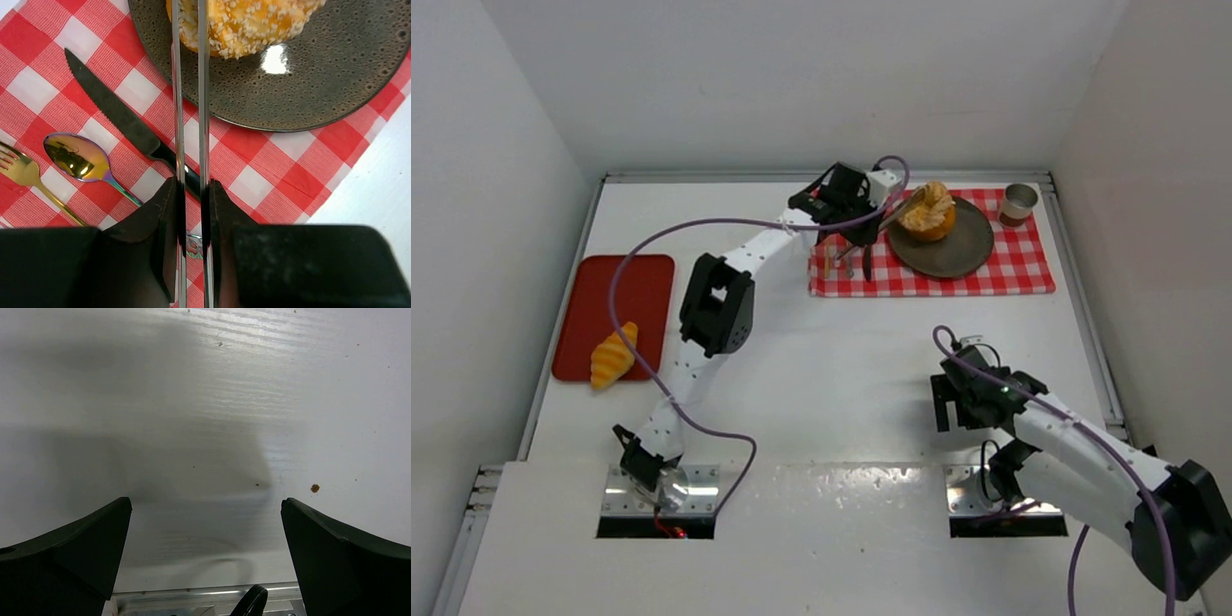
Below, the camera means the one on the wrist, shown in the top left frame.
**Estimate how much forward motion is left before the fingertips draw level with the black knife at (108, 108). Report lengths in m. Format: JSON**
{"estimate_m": 0.085}

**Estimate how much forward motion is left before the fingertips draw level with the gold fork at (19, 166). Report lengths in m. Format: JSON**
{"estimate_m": 0.045}

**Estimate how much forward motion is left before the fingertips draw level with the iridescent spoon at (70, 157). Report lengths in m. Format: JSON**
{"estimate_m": 0.044}

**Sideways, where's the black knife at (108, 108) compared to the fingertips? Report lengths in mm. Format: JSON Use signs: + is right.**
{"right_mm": -76}

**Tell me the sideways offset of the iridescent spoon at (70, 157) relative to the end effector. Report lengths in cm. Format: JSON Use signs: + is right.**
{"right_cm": -10.1}

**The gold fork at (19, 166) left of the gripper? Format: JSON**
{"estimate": true}

